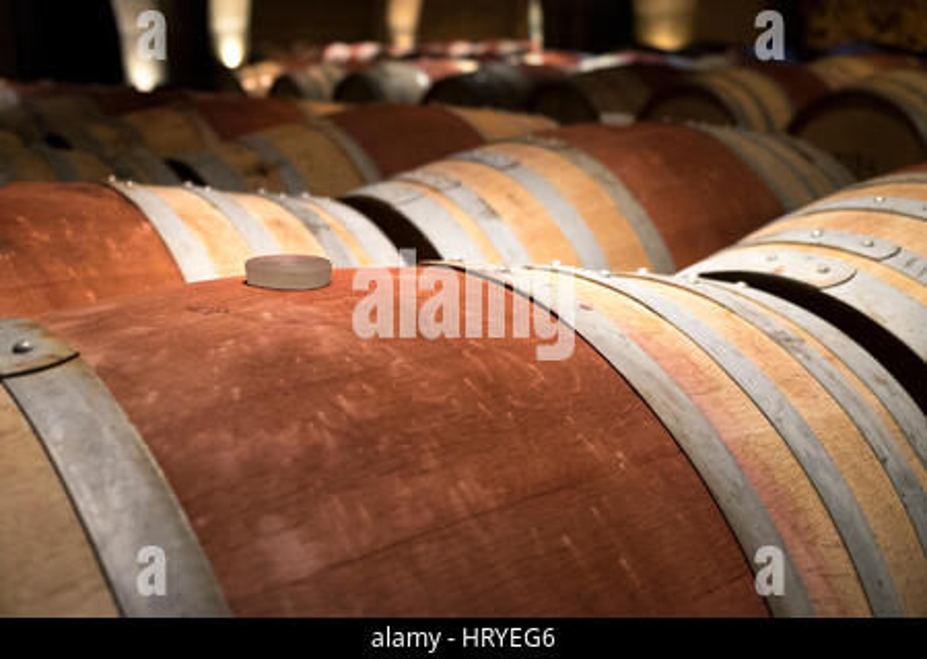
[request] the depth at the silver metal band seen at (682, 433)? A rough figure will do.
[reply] 1.2 m
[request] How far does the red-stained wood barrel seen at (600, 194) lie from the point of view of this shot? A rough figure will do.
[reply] 2.1 m
